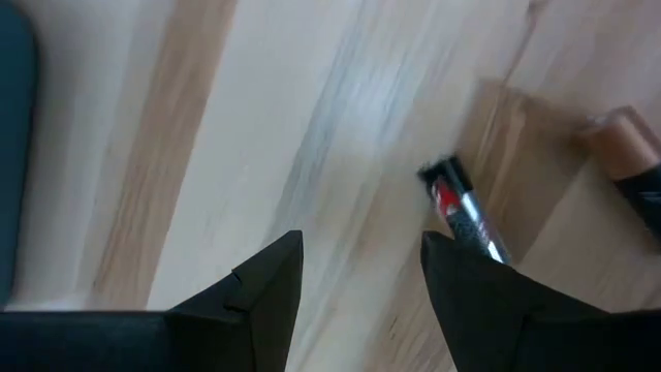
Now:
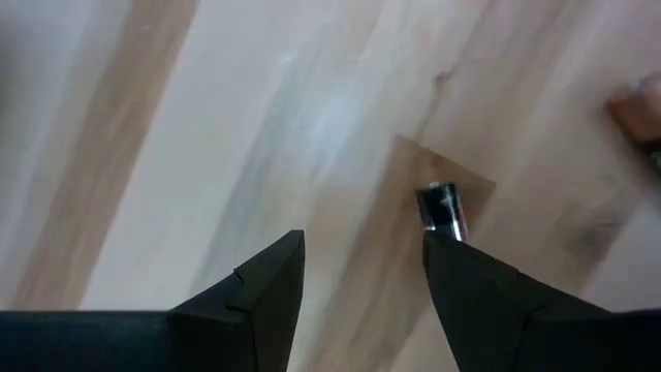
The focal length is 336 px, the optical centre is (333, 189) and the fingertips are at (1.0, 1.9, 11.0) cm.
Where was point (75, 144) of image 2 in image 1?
[140, 114]
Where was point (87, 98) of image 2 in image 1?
[148, 66]
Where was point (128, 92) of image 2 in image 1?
[187, 55]
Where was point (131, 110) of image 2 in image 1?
[191, 73]
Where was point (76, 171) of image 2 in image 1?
[143, 142]
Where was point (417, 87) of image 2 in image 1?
[507, 16]
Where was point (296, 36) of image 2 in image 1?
out of view
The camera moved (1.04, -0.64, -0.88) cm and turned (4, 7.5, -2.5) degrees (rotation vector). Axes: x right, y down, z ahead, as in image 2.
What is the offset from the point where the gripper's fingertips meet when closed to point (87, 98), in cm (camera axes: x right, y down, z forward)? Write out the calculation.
Match in image 1: (148, 66)
Lens distortion: small
Corrected for the turn = (148, 66) rotated by (-4, -7.5, 2.5) degrees = (97, 74)
Shift in y = 74 - 98 = -24 px
Pixels from centre = 74 - 189 = -115 px
Depth = (focal length * move down - pixels from centre * move ahead) / shift = (336 * (-0.64) - (-115) * (-0.88)) / (-24) = (-215.04 - 101.2) / (-24) = -316.24 / (-24) = 13.2 cm
Right of the camera = (x - centre x) * depth / focal length = (87 - 333) * 13.2 / 336 = -9.7 cm
Down from the camera = (y - centre y) * depth / focal length = (98 - 189) * 13.2 / 336 = -3.6 cm
Offset = (right, down, depth) - fingertips = (-9.7, -3.6, 13.2) - (1.0, 1.9, 11.0) = (-10.7, -5.5, 2.2) cm
Between the fingers? no
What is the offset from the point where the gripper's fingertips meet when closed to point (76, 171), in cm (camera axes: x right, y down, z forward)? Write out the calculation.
Match in image 1: (143, 142)
Lens distortion: small
Corrected for the turn = (143, 142) rotated by (-4, -7.5, 2.5) degrees = (84, 153)
Shift in y = 153 - 171 = -18 px
Pixels from centre = 153 - 189 = -36 px
Depth = (focal length * move down - pixels from centre * move ahead) / shift = (336 * (-0.64) - (-36) * (-0.88)) / (-18) = (-215.04 - 31.68) / (-18) = -246.72 / (-18) = 13.7 cm
Right of the camera = (x - centre x) * depth / focal length = (76 - 333) * 13.7 / 336 = -10.5 cm
Down from the camera = (y - centre y) * depth / focal length = (171 - 189) * 13.7 / 336 = -0.7 cm
Offset = (right, down, depth) - fingertips = (-10.5, -0.7, 13.7) - (1.0, 1.9, 11.0) = (-11.5, -2.6, 2.7) cm
Between the fingers? no
